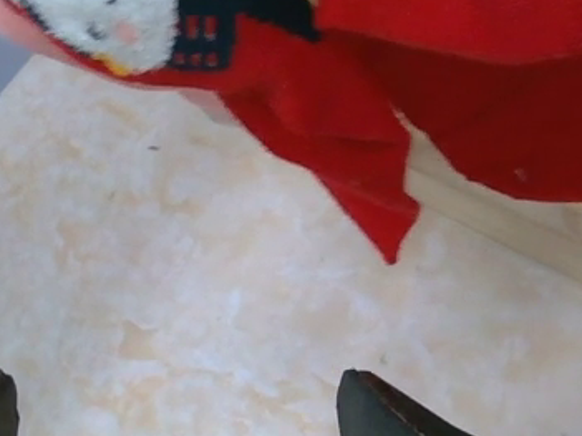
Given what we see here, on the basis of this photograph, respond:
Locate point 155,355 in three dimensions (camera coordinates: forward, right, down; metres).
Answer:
(0.490, -0.096, 0.097)

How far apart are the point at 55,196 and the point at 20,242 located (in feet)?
0.162

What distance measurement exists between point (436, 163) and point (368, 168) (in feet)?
0.775

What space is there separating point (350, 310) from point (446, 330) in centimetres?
6.0

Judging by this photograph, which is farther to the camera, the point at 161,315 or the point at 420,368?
the point at 161,315

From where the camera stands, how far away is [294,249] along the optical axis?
1.623 feet

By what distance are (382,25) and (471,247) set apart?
32.9 centimetres

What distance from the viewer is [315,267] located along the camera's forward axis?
48.2 centimetres

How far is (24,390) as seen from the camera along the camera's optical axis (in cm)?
51.3

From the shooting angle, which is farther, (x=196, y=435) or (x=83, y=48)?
(x=196, y=435)

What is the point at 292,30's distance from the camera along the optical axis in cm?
16.5

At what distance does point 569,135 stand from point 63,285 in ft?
1.369

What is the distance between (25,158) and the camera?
2.072 ft

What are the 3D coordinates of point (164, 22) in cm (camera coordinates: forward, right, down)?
(15.8, -2.8, -4.2)

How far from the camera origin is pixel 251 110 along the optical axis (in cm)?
19.7

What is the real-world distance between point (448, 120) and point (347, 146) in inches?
2.30

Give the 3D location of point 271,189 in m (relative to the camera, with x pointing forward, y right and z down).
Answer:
(0.524, -0.016, -0.019)

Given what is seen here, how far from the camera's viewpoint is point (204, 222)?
0.530 m

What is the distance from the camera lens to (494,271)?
0.442 m

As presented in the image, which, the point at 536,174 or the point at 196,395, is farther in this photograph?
the point at 196,395

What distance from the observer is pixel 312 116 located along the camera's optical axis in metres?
0.178

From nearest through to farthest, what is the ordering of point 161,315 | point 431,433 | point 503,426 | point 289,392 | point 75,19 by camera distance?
point 431,433, point 75,19, point 503,426, point 289,392, point 161,315

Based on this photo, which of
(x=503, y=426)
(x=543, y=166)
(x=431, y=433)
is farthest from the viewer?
(x=503, y=426)
